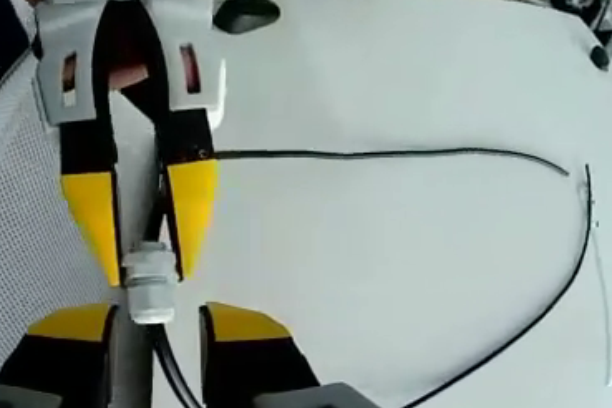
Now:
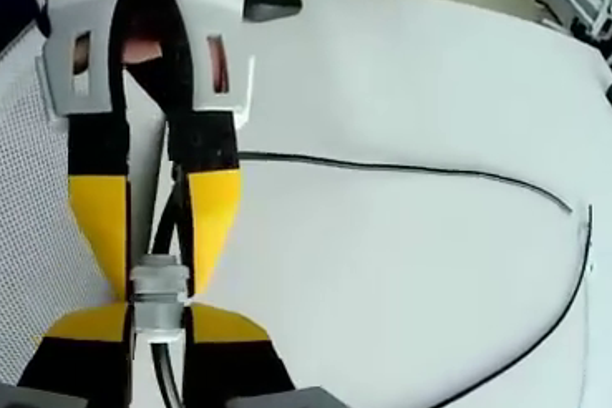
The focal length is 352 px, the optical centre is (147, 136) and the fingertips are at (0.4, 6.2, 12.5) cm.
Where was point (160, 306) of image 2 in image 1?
[151, 288]
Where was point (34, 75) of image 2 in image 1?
[31, 97]
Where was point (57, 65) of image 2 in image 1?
[49, 83]
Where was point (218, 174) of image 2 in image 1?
[195, 165]
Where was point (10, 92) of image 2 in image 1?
[13, 116]
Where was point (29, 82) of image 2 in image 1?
[28, 104]
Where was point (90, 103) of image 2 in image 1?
[77, 112]
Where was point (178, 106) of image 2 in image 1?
[160, 112]
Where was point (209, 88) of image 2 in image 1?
[183, 90]
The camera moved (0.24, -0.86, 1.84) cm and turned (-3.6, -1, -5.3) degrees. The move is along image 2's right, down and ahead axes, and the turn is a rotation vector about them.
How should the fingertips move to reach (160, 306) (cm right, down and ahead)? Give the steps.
Match in image 1: (151, 288)
Lens distortion: too large to triangulate
Depth by eye ~ 10.6 cm
Right of the camera ~ 0.4 cm
Down from the camera ~ 5.6 cm
Offset = (right, down, depth) - fingertips = (0.4, 5.6, 10.6) - (0.4, 6.2, 12.5) = (0.0, -0.6, -1.9) cm
Between the fingers? yes
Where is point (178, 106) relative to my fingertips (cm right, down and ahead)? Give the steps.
Match in image 1: (160, 112)
Lens distortion: small
With the camera's turn undone = (160, 112) rotated by (3.6, 1, 5.3) degrees = (169, 91)
Parallax in y = 91 - 106 = -15 px
Pixels from centre = 91 - 136 = -45 px
Depth = (focal length * move down - pixels from centre * move ahead) / parallax = (352 * (-0.86) - (-45) * 1.84) / (-15) = (-302.72 - (-82.8)) / (-15) = -219.92 / (-15) = 14.7 cm
Right of the camera = (x - centre x) * depth / focal length = (178 - 147) * 14.7 / 352 = 1.3 cm
Down from the camera = (y - centre y) * depth / focal length = (106 - 136) * 14.7 / 352 = -1.3 cm
Offset = (right, down, depth) - fingertips = (1.3, -1.3, 14.7) - (0.4, 6.2, 12.5) = (0.9, -7.5, 2.2) cm
Between the fingers? no
